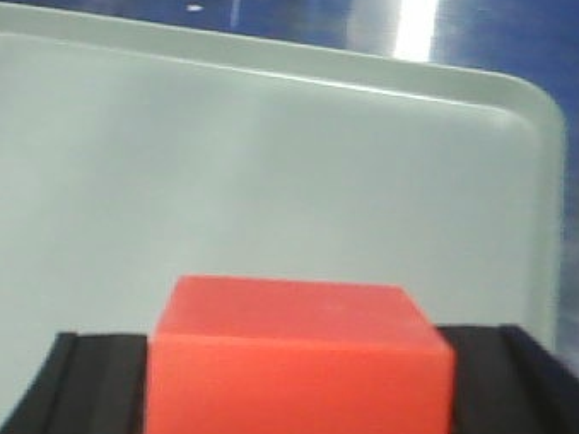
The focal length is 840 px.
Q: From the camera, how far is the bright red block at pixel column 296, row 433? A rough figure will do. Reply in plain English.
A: The photo places the bright red block at pixel column 296, row 433 at a depth of 94 millimetres.
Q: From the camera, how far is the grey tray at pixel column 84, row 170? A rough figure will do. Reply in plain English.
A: The photo places the grey tray at pixel column 84, row 170 at a depth of 380 millimetres.
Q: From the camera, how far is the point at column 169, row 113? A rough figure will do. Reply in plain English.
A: The photo places the point at column 169, row 113 at a depth of 400 millimetres.
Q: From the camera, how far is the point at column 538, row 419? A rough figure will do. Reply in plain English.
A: The photo places the point at column 538, row 419 at a depth of 94 millimetres.
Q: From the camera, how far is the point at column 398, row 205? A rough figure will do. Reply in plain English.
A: The photo places the point at column 398, row 205 at a depth of 359 millimetres.
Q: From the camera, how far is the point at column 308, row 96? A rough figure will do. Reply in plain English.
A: The photo places the point at column 308, row 96 at a depth of 401 millimetres.
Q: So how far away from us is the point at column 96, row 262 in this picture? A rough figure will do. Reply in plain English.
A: The point at column 96, row 262 is at a depth of 349 millimetres.
